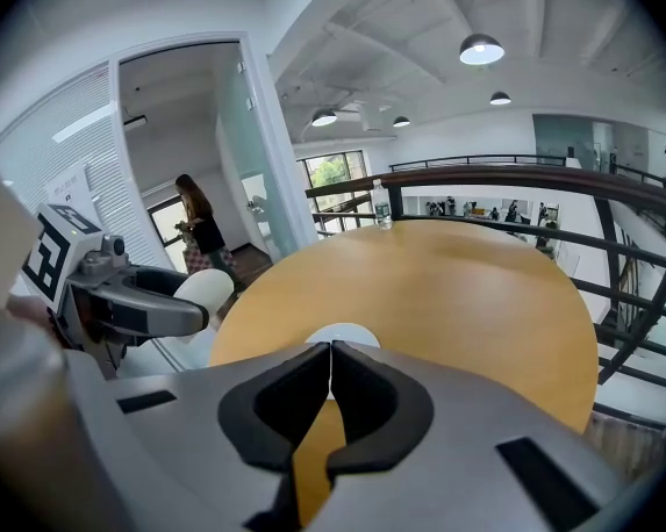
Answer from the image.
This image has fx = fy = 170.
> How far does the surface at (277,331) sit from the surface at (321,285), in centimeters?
Just about 18.5 cm.
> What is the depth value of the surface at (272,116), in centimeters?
Looks like 95.5 cm.
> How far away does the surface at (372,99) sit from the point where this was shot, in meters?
The depth is 3.107 m.
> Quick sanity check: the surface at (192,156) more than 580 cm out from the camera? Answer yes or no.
No.
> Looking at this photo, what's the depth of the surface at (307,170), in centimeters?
453.1 cm, roughly.
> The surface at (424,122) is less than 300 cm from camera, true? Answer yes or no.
No.
